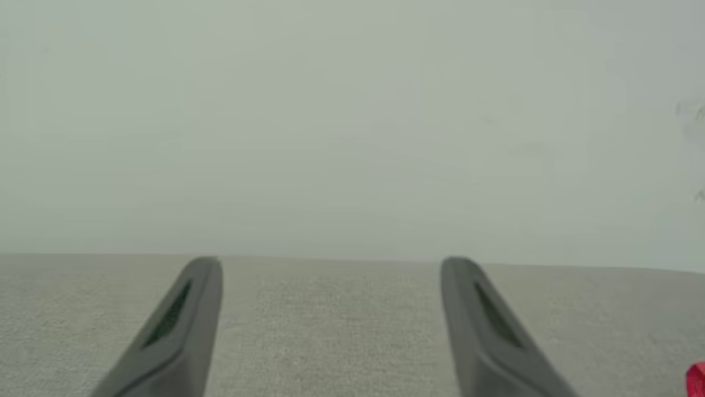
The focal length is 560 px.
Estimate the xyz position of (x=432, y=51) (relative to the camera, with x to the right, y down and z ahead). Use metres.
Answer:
(0.086, -0.161, 0.623)

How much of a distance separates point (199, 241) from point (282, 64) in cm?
25.6

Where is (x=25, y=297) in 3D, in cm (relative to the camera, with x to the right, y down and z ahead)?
(-27.1, 8.1, 43.3)

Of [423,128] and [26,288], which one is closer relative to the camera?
[26,288]

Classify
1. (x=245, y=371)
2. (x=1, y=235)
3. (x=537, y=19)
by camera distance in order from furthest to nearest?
(x=1, y=235) > (x=537, y=19) > (x=245, y=371)

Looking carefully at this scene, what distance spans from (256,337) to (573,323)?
22.9cm

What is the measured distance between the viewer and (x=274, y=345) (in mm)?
364

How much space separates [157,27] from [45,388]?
447 mm

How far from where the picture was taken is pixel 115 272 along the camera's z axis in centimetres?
48.5

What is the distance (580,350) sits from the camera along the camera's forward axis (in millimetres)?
367

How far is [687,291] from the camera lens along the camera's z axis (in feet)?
1.53

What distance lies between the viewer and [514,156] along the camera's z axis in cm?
65.2

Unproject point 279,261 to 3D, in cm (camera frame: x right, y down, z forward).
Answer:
(-7.2, 6.0, 52.7)

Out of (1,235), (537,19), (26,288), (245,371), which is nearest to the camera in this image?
(245,371)

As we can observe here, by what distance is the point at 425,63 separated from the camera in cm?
62.7

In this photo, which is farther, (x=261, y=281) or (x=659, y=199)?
(x=659, y=199)

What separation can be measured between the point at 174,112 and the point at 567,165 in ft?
1.54

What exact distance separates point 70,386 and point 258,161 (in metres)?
0.39

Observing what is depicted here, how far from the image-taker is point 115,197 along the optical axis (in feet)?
2.32

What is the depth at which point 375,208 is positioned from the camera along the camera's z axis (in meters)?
0.69

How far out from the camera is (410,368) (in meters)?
0.34

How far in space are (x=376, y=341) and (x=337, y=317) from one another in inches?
1.71

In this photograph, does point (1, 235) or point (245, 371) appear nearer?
point (245, 371)
